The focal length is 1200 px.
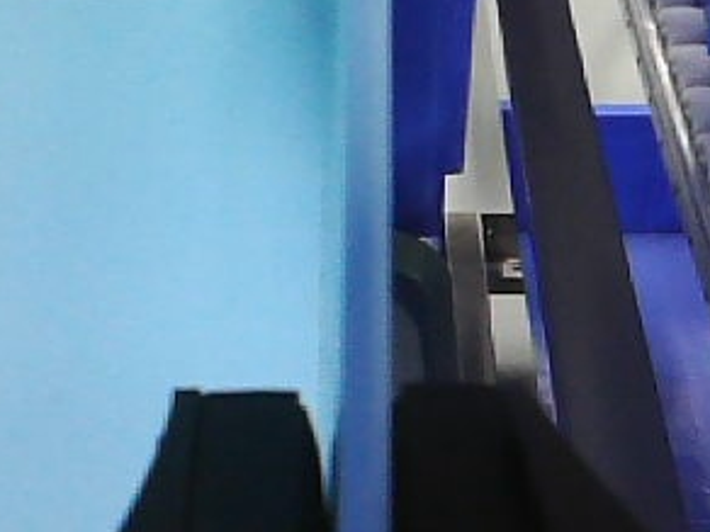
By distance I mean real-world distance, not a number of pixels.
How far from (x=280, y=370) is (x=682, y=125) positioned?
48.5cm

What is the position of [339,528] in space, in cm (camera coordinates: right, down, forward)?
(-0.1, 1.8, 8.6)

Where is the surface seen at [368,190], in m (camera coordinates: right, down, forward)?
(0.001, -0.007, 0.114)

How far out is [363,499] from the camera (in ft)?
0.282

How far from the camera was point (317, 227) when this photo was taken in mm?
213

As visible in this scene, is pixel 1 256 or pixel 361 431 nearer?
pixel 361 431

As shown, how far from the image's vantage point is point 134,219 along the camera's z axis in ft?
0.688

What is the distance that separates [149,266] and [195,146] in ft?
0.076

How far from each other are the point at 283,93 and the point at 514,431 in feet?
0.418

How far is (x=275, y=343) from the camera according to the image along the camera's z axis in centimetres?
20.7

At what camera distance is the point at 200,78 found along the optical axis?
21.9 centimetres

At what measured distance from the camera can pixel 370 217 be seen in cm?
11.2

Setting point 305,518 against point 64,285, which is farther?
point 64,285

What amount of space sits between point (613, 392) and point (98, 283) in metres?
0.314

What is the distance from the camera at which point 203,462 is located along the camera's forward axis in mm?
97

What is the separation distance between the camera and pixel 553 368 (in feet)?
1.607

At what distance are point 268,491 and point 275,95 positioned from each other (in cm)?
13.6

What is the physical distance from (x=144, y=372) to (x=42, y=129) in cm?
4.8

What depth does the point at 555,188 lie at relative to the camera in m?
0.569

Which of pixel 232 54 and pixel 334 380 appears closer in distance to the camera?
pixel 334 380

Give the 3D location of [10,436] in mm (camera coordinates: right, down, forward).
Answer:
(-59, 29, 208)
